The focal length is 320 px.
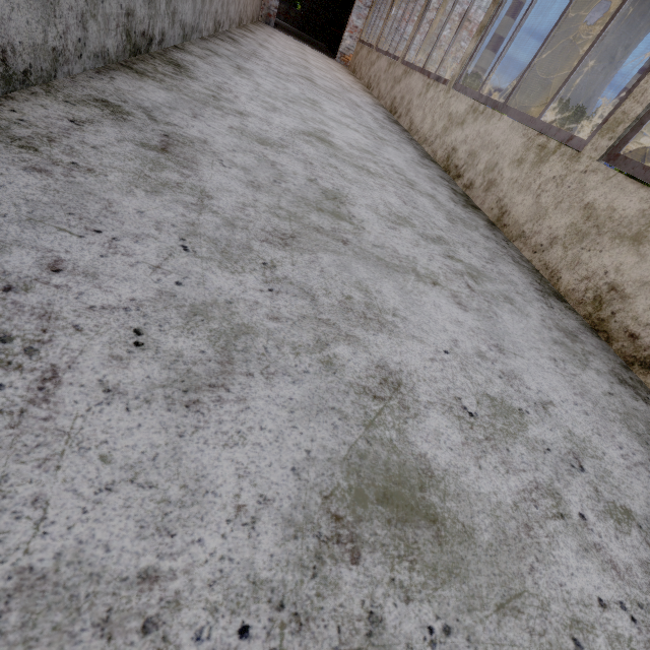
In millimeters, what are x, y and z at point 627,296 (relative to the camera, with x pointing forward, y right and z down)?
(2086, 1939, -186)

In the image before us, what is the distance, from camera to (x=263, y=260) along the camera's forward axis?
1260mm

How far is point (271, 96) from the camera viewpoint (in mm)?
3391

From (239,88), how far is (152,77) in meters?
1.01

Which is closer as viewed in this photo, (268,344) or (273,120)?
(268,344)

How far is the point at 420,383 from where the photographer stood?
1114 mm

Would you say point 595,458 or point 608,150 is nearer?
point 595,458

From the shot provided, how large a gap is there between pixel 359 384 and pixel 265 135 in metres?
2.16

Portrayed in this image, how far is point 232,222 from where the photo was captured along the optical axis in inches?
53.6

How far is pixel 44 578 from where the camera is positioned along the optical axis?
0.48m

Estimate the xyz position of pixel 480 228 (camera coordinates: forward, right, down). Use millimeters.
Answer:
(2973, 1426, -887)

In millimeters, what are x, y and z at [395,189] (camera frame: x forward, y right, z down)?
(2750, 597, -1147)

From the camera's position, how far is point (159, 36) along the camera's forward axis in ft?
9.43

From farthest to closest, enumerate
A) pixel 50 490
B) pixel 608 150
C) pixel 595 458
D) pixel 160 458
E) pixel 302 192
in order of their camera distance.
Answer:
1. pixel 608 150
2. pixel 302 192
3. pixel 595 458
4. pixel 160 458
5. pixel 50 490

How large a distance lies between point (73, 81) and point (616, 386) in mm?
3307

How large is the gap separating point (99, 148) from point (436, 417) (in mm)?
1689

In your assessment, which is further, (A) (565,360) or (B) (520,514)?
(A) (565,360)

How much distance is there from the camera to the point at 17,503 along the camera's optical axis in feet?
1.71

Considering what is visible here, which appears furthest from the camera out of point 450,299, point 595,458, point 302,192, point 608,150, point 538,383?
point 608,150

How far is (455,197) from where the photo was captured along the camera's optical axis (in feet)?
11.4

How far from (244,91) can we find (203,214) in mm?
2496

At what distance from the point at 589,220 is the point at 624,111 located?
0.82 metres

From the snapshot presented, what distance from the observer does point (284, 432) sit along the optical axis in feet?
2.59
